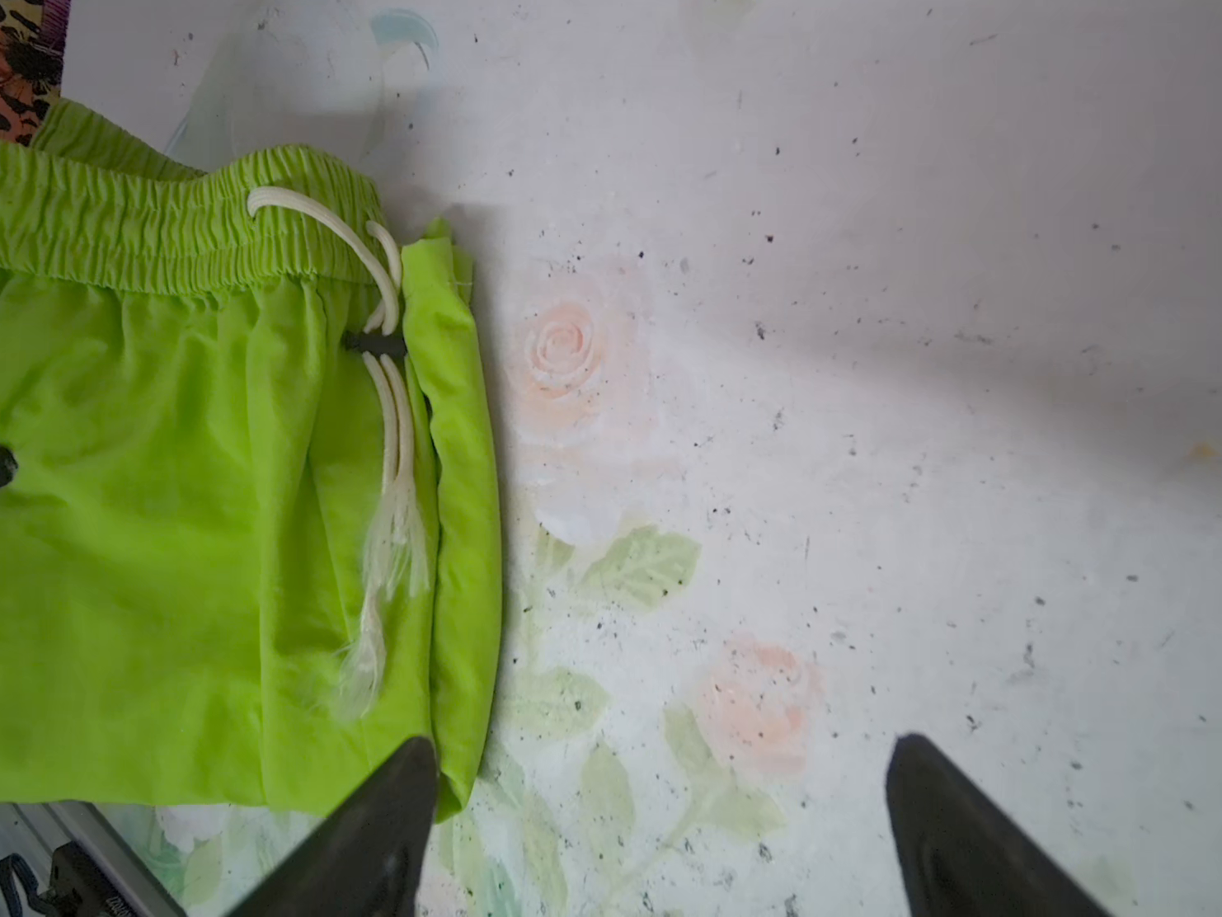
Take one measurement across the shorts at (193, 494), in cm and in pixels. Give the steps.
Actual size ≈ 26.4 cm
Edge pixels: (185, 803), (202, 172)
Size in the image = sqrt((202 - 185)^2 + (803 - 172)^2) = 631 px
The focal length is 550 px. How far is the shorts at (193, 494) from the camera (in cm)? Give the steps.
Distance = focal length * actual size / size in the image = 550 * 26.4 / 631 = 23.0 cm
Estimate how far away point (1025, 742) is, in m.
0.165
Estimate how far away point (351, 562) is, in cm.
24.3
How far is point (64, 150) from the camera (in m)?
0.246
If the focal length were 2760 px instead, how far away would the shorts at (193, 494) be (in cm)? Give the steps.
Distance = focal length * actual size / size in the image = 2760 * 26.4 / 631 = 115.5 cm
